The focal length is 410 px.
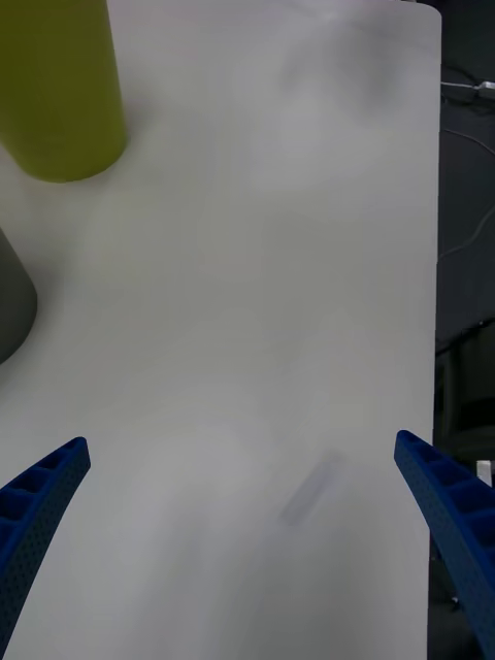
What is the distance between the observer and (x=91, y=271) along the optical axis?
1.513 feet

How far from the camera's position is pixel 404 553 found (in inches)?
13.73

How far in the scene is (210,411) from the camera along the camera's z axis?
39.5 centimetres

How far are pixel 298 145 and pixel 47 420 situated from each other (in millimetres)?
464

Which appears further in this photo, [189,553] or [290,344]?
[290,344]

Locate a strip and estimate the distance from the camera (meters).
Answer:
[312,486], 0.369 meters

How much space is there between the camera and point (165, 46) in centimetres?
65.4

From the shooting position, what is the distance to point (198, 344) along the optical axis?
425 mm

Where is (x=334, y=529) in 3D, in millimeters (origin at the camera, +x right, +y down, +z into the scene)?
(78, 174, 355)

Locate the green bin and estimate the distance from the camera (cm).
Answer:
[56, 93], 41.5 cm

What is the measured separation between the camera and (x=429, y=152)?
22.13 inches

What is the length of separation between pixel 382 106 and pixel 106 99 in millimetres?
392

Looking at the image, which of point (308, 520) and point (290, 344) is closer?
point (308, 520)

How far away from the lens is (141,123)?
0.571 meters

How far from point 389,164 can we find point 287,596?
521mm

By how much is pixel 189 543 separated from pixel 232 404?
0.418 feet

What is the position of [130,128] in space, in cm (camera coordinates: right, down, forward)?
(-16.3, -28.7, 56.7)

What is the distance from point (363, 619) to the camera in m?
0.327

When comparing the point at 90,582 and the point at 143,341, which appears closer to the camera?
the point at 90,582
